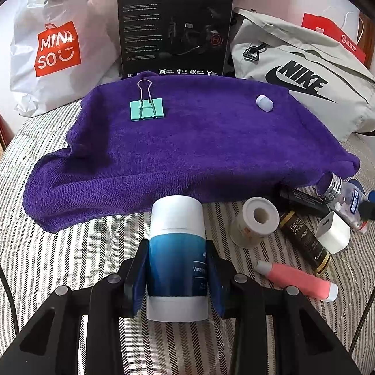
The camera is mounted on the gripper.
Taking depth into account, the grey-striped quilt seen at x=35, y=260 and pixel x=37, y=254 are 0.2 inches apart.
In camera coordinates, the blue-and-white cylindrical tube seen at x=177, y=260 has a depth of 3.4 inches.
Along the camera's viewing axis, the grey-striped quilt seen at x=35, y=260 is 4.0 inches out.
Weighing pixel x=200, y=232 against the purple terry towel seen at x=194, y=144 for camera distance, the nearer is pixel x=200, y=232.
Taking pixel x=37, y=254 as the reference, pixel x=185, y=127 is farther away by 3.9 inches.
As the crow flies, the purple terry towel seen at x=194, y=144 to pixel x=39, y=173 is 5.9 inches.
